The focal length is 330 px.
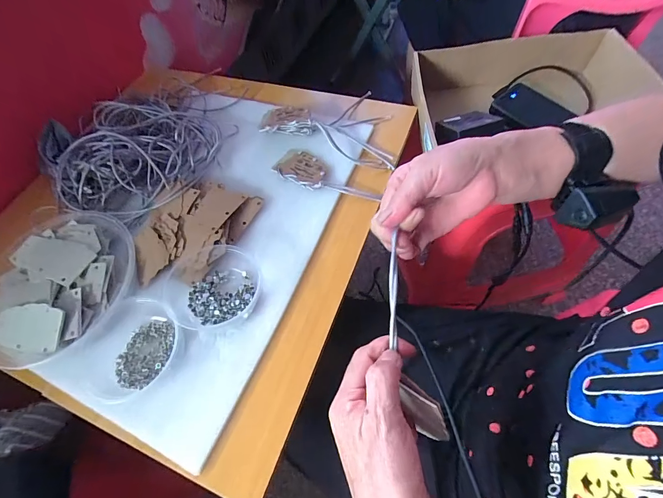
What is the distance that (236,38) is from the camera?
1.009 m

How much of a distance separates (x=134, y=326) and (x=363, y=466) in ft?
1.104

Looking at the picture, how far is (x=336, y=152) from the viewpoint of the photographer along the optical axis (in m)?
0.512

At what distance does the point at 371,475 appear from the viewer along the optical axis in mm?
198

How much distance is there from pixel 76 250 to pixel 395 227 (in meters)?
0.428

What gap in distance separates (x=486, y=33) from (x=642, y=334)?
2.993 feet

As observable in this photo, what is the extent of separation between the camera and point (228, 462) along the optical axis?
0.343 m

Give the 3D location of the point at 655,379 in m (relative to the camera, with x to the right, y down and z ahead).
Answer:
(0.179, 0.072, 0.185)

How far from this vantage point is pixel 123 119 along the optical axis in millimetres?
579

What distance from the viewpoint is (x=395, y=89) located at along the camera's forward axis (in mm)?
1454

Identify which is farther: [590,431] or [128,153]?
[128,153]

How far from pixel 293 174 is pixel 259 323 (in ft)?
0.747

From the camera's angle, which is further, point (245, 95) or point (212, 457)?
point (245, 95)

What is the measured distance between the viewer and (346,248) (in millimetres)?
454

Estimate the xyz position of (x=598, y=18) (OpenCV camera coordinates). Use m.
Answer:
(0.561, -0.484, 0.704)

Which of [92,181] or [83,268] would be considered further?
[92,181]

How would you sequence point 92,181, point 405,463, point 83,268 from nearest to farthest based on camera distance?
point 405,463 → point 83,268 → point 92,181

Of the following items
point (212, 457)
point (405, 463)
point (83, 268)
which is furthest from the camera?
point (83, 268)

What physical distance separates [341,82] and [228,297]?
1.096 metres

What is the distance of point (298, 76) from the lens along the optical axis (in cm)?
124.5

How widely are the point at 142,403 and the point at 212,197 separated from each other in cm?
27.5

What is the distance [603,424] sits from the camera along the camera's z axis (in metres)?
0.201

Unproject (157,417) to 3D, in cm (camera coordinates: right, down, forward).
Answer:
(-18.7, 18.1, 36.0)
